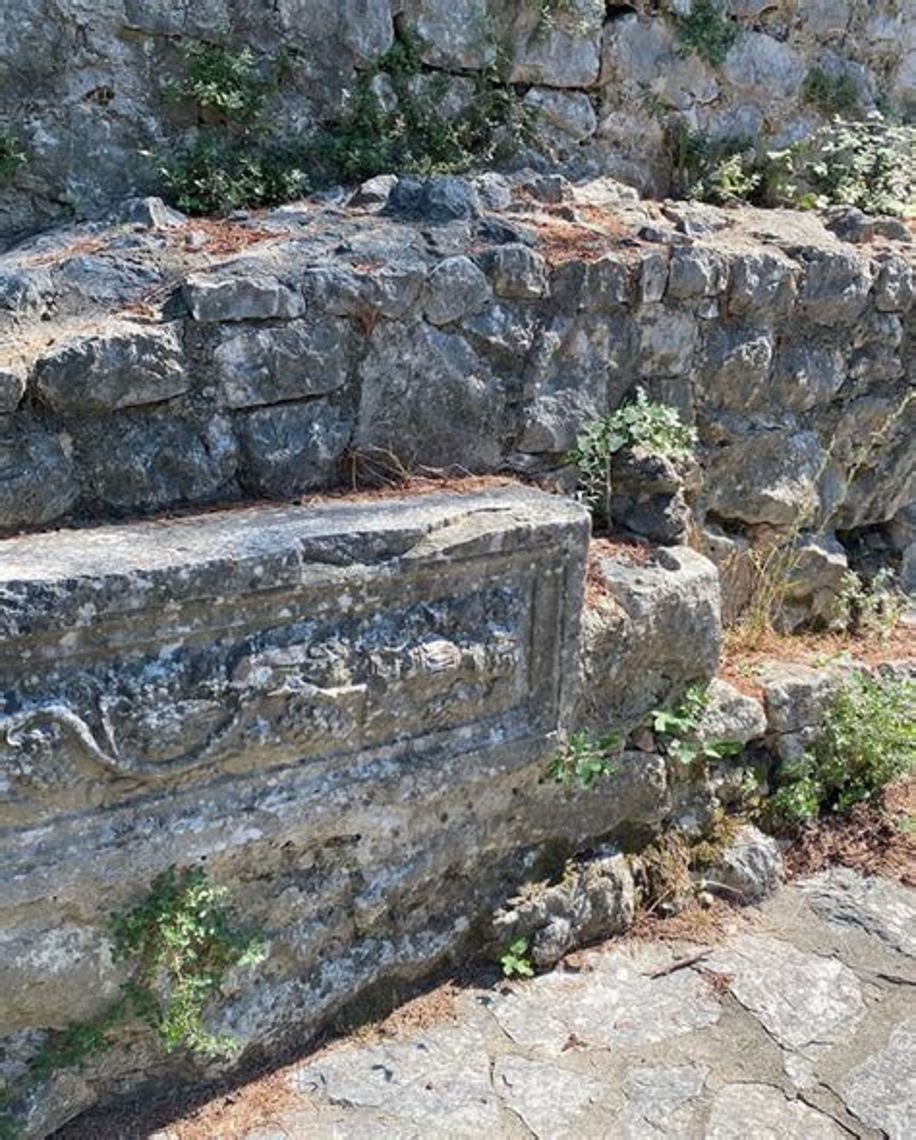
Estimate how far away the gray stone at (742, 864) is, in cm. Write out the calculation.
Edges: (757, 827), (712, 893)
Physical span ~ 24.5 cm
Span in the image = sqrt((757 - 712)**2 + (893 - 827)**2) = 80 px
Focal length ~ 1110 px
Depth = focal length * physical span / span in the image = 1110 * 24.5 / 80 = 339.9 cm
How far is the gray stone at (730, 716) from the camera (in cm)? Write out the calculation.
Edges: (719, 678), (719, 743)
Physical span ~ 20.3 cm
Span in the image = 743 - 678 = 65 px
Depth = focal length * physical span / span in the image = 1110 * 20.3 / 65 = 346.7 cm
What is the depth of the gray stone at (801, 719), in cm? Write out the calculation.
Edges: (823, 668), (781, 763)
Physical span ~ 34.6 cm
Span in the image = sqrt((823 - 781)**2 + (763 - 668)**2) = 104 px
Depth = focal length * physical span / span in the image = 1110 * 34.6 / 104 = 369.3 cm
